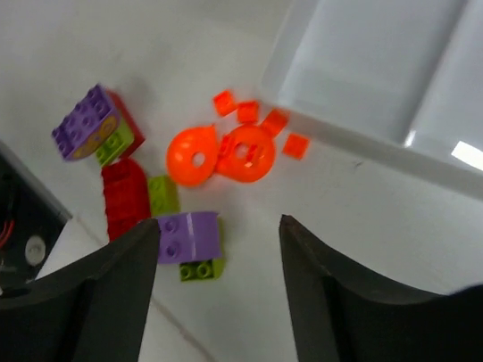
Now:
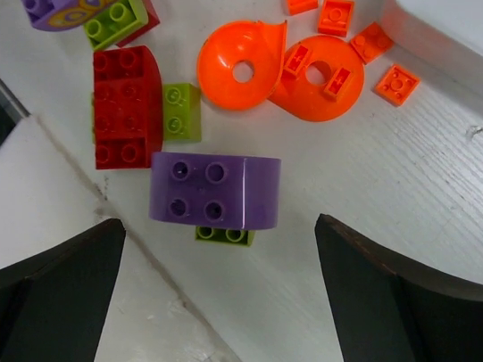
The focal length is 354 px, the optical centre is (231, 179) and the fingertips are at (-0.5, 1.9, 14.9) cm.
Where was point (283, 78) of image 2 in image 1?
[219, 158]
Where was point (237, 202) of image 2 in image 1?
[186, 242]
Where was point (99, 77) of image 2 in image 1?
[105, 182]
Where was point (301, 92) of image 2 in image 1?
[235, 164]
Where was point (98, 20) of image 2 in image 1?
[103, 147]
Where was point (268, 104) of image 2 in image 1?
[218, 177]
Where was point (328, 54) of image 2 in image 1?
[244, 137]
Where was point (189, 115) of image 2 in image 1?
[166, 195]
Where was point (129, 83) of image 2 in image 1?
[122, 182]
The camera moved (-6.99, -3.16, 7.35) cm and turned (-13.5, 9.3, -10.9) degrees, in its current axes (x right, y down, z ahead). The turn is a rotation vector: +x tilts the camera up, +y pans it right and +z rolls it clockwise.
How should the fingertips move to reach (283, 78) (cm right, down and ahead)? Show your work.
In image 1: (219, 158)
Lens distortion: small
Corrected for the turn = (219, 158) rotated by (13.5, -9.3, 10.9) degrees = (172, 63)
Disparity in x = 172 - 283 = -111 px
Pixels from centre = 172 - 231 = -59 px
Depth = (focal length * move right - pixels from centre * move ahead) / disparity = (354 * (-6.99) - (-59) * 7.35) / (-111) = (-2474.46 - (-433.65)) / (-111) = -2040.81 / (-111) = 18.4 cm
Right of the camera = (x - centre x) * depth / focal length = (283 - 231) * 18.4 / 354 = 2.7 cm
Down from the camera = (y - centre y) * depth / focal length = (78 - 179) * 18.4 / 354 = -5.2 cm
Offset = (right, down, depth) - fingertips = (2.7, -5.2, 18.4) - (-0.5, 1.9, 14.9) = (3.2, -7.1, 3.5) cm
Would closing now pinch that exact spot? no
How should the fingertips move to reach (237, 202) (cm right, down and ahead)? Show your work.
In image 1: (186, 242)
Lens distortion: small
Corrected for the turn = (186, 242) rotated by (13.5, -9.3, 10.9) degrees = (123, 144)
Disparity in x = 123 - 237 = -114 px
Pixels from centre = 123 - 231 = -108 px
Depth = (focal length * move right - pixels from centre * move ahead) / disparity = (354 * (-6.99) - (-108) * 7.35) / (-114) = (-2474.46 - (-793.8)) / (-114) = -1680.66 / (-114) = 14.7 cm
Right of the camera = (x - centre x) * depth / focal length = (237 - 231) * 14.7 / 354 = 0.2 cm
Down from the camera = (y - centre y) * depth / focal length = (202 - 179) * 14.7 / 354 = 1.0 cm
Offset = (right, down, depth) - fingertips = (0.2, 1.0, 14.7) - (-0.5, 1.9, 14.9) = (0.7, -0.9, -0.2) cm
Would closing now pinch that exact spot? maybe
